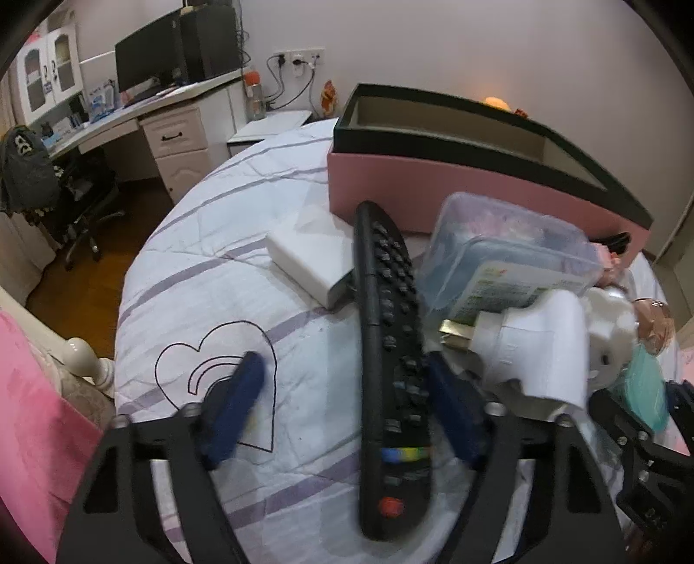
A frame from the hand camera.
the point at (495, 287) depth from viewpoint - 98 mm
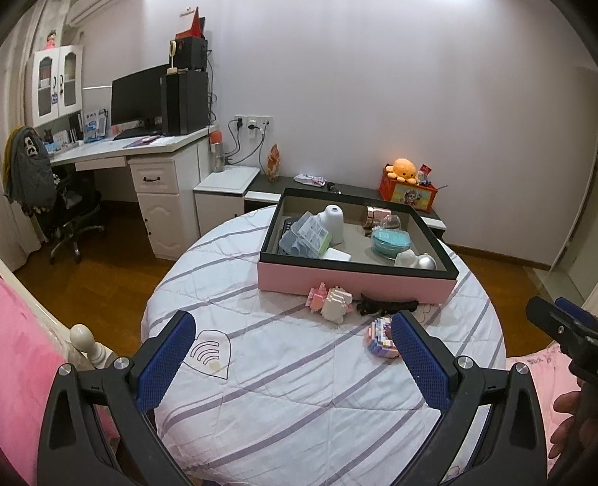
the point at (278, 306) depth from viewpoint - 300 mm
